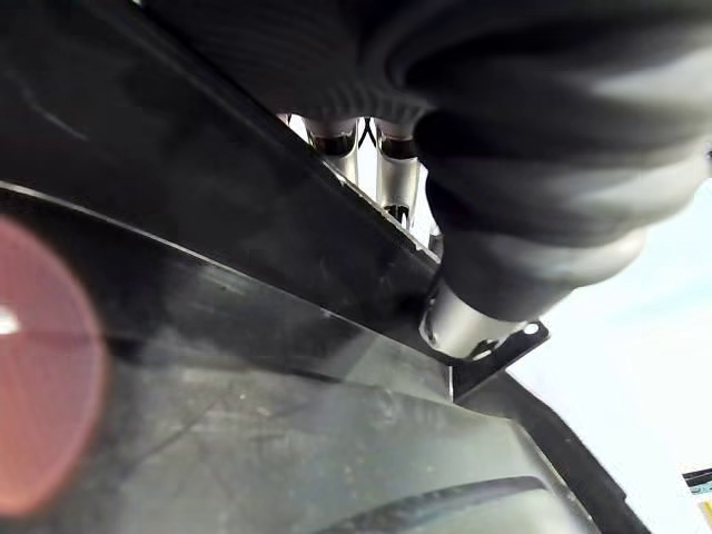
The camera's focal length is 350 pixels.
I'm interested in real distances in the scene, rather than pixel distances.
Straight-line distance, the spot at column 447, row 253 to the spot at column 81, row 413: 8.8 cm.
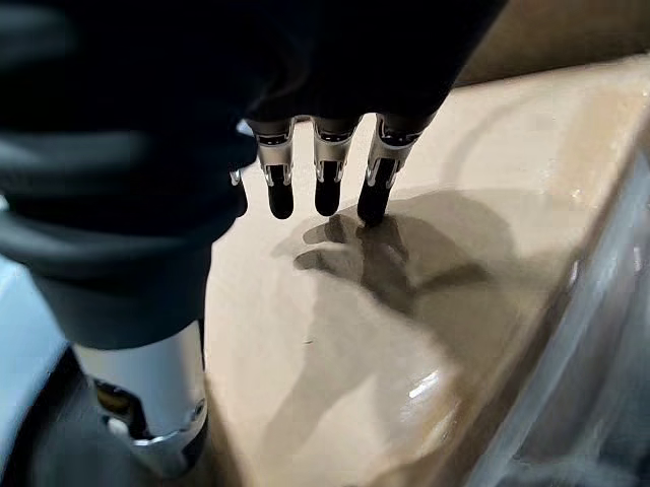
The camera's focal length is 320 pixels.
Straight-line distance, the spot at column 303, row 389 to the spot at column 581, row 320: 9.3 cm.
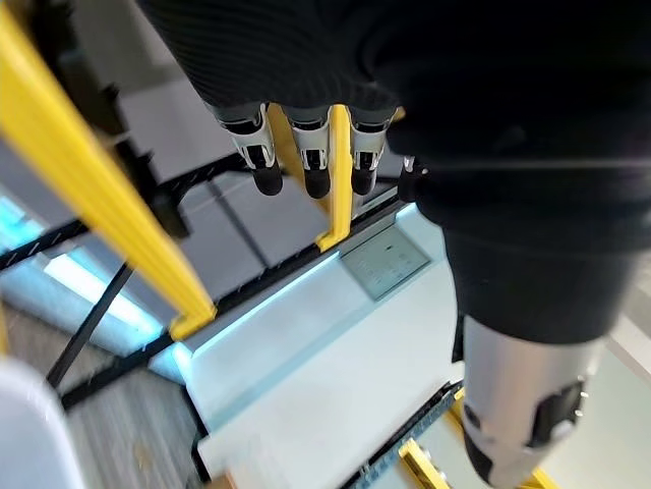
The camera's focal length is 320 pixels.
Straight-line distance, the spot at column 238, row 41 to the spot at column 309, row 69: 1.5 cm.
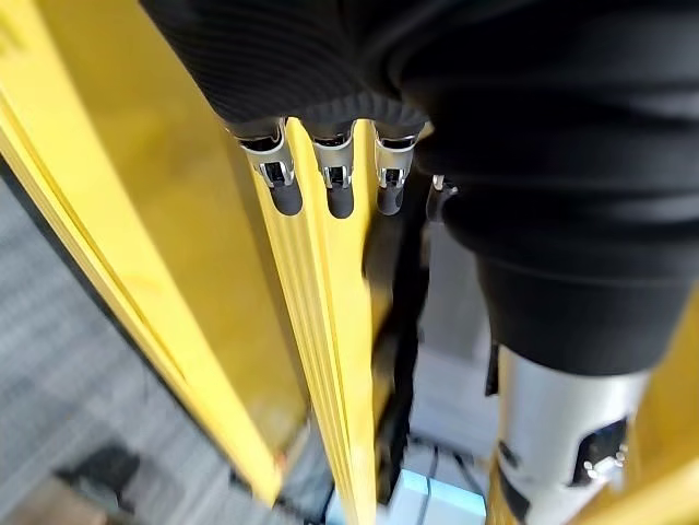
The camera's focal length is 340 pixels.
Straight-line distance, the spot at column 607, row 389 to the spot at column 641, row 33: 5.7 cm.
